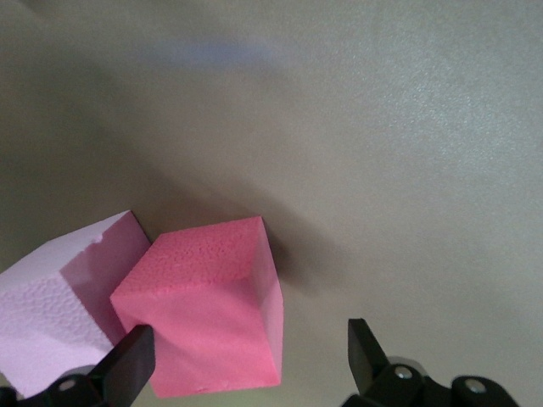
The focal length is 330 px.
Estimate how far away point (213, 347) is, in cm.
14.0
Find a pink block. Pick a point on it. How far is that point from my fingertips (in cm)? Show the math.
Where the fingertips would meet: pixel (251, 324), depth ≈ 16.4 cm
Pink block: pixel (204, 284), depth ≈ 13.1 cm
Ahead = object depth - fingertip depth = 13.1 - 16.4 = -3.3 cm
Right of the fingertips ≈ -1.7 cm
Down from the fingertips ≈ -2.8 cm
Distance = sqrt(ahead^2 + right^2 + down^2) = sqrt((-3.3)^2 + (-1.7)^2 + (-2.8)^2) = 4.6 cm
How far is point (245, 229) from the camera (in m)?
0.170
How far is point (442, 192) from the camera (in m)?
0.171
